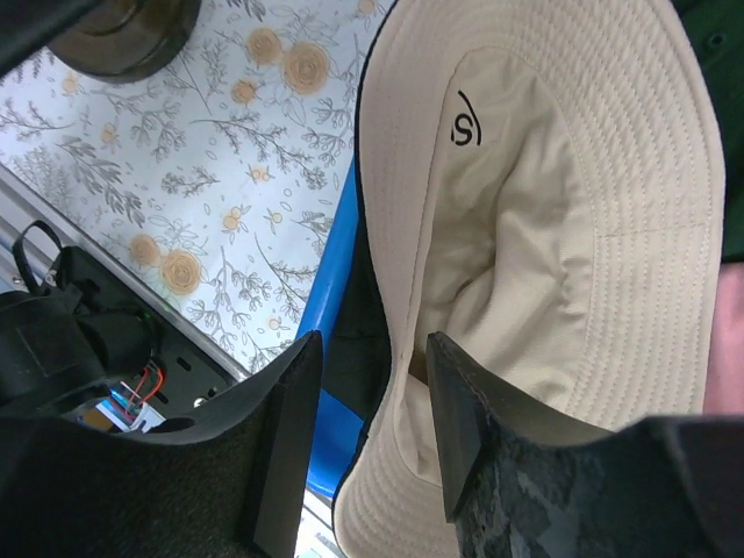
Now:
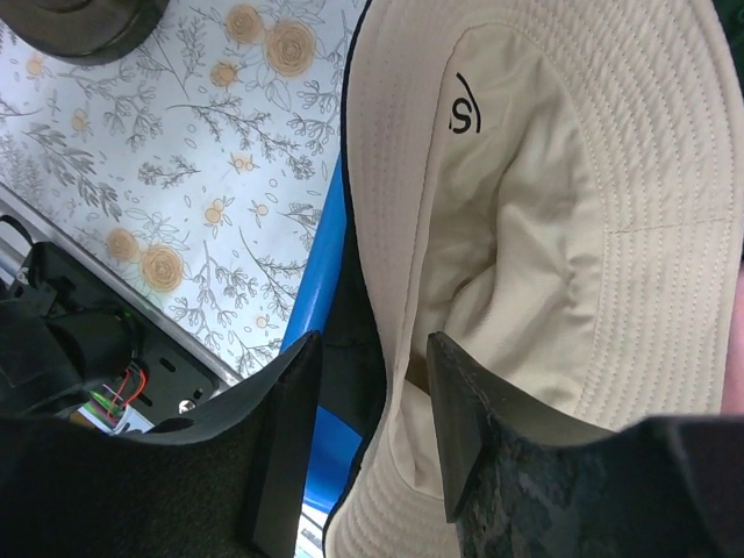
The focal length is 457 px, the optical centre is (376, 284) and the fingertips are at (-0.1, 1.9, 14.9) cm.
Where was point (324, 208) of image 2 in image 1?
[336, 216]
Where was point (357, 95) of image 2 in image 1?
[368, 109]
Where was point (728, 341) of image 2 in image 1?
[710, 337]
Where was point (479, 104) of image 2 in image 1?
[479, 119]
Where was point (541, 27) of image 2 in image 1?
[534, 50]
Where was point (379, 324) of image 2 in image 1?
[387, 315]
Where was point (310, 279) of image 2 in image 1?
[323, 277]
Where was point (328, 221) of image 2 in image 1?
[339, 225]
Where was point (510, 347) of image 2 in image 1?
[508, 344]
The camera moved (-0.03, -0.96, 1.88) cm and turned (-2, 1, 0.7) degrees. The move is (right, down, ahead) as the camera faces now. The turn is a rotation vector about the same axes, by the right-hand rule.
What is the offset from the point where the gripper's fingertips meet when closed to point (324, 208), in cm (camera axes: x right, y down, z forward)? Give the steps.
In image 1: (336, 216)
Lens distortion: small
Corrected for the turn = (336, 216) rotated by (2, -1, -0.7) degrees = (327, 200)
Disparity in y = 200 - 208 = -8 px, too small to triangulate
Depth ≈ 22.1 cm
Right of the camera = (x - centre x) × depth / focal length = (324 - 376) × 22.1 / 457 = -2.5 cm
Down from the camera = (y - centre y) × depth / focal length = (208 - 284) × 22.1 / 457 = -3.7 cm
Offset = (right, down, depth) - fingertips = (-2.5, -3.7, 22.1) - (-0.1, 1.9, 14.9) = (-2.4, -5.6, 7.2) cm
Would the fingertips close on that exact spot? no
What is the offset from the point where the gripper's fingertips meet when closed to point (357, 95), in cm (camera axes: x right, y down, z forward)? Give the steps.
In image 1: (368, 109)
Lens distortion: small
Corrected for the turn = (368, 109) rotated by (2, -1, -0.7) degrees = (358, 91)
Disparity in y = 91 - 95 = -4 px, too small to triangulate
Depth ≈ 13.4 cm
Right of the camera = (x - centre x) × depth / focal length = (357 - 376) × 13.4 / 457 = -0.6 cm
Down from the camera = (y - centre y) × depth / focal length = (95 - 284) × 13.4 / 457 = -5.5 cm
Offset = (right, down, depth) - fingertips = (-0.6, -5.5, 13.4) - (-0.1, 1.9, 14.9) = (-0.5, -7.4, -1.5) cm
Would the fingertips close on that exact spot? no
